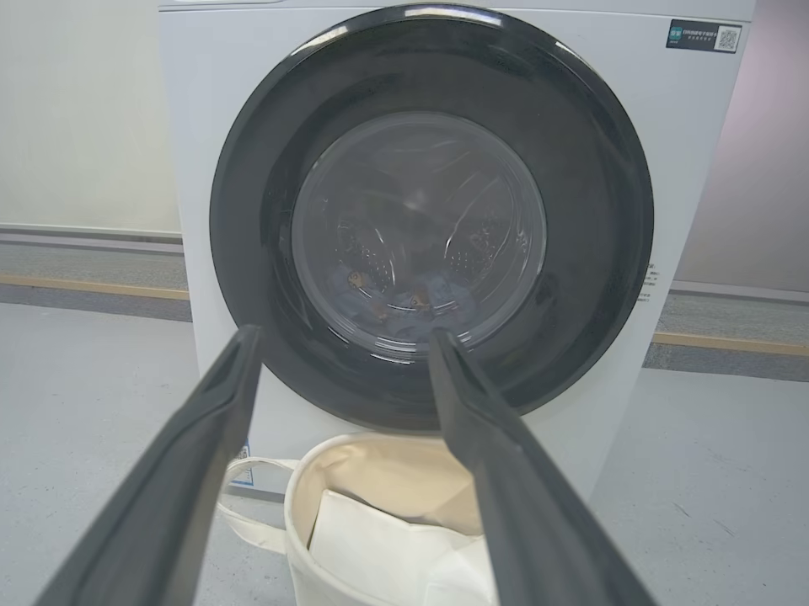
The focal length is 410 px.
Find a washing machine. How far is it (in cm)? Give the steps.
Position in the image: (442, 154)
Edge pixels: (184, 248), (682, 248)
Size in the image = 682 - 184 = 498 px
Real size: about 59.4 cm
Depth = focal length * real size / size in the image = 410 * 59.4 / 498 = 48.9 cm
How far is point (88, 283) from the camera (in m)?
1.551
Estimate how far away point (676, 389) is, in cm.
104.1
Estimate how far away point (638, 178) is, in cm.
39.5
